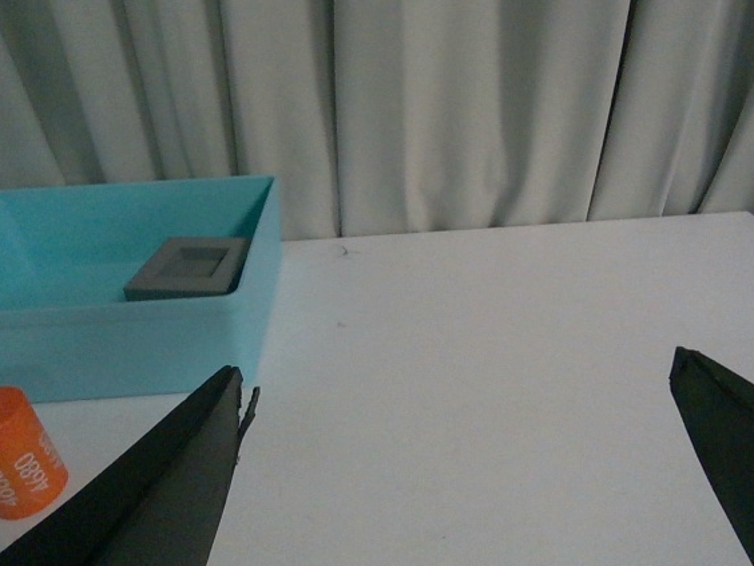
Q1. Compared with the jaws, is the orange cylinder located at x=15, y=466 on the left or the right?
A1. left

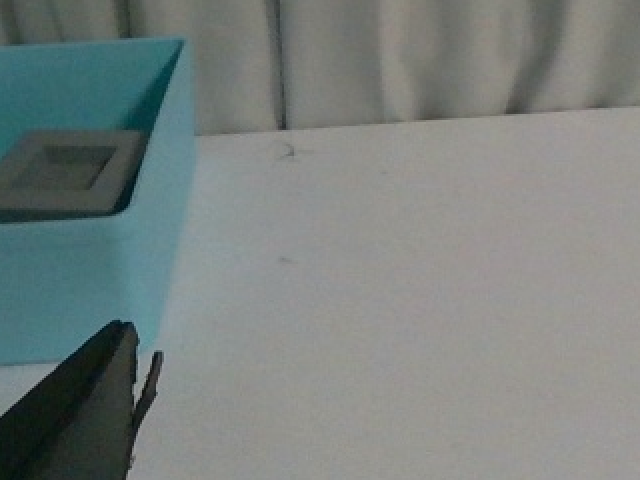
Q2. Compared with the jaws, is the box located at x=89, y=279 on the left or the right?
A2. left

